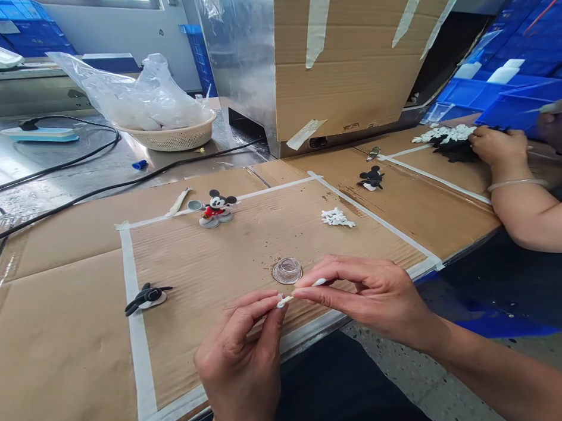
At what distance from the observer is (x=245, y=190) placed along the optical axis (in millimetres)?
387

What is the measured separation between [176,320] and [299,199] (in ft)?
0.969

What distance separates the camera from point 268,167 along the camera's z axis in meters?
0.455

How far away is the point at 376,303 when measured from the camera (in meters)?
0.144

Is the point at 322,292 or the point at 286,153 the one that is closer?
the point at 322,292

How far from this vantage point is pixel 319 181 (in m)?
0.413

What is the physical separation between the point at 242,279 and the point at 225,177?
0.290m

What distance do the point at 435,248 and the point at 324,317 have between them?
0.733ft

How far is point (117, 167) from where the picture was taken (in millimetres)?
442

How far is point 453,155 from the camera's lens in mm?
493

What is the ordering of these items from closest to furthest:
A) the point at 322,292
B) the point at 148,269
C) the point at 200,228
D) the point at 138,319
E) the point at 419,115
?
the point at 322,292, the point at 138,319, the point at 148,269, the point at 200,228, the point at 419,115

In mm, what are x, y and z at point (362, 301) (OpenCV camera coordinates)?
(63, 94, 147)

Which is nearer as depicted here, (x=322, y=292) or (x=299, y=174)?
(x=322, y=292)

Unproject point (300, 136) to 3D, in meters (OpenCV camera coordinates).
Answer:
(0.043, -0.221, 0.413)

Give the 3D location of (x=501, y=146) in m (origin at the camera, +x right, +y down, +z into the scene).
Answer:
(0.455, -0.177, 0.394)

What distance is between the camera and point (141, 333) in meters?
0.202

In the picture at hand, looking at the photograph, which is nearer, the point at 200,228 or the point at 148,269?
the point at 148,269

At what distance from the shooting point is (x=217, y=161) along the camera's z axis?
476mm

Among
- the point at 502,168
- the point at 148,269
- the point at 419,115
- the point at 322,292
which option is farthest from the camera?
the point at 419,115

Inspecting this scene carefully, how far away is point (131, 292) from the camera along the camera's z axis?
23.3 centimetres

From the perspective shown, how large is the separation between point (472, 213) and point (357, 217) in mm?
217

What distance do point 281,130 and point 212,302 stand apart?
41.8 cm

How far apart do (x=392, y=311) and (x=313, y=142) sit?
18.85 inches
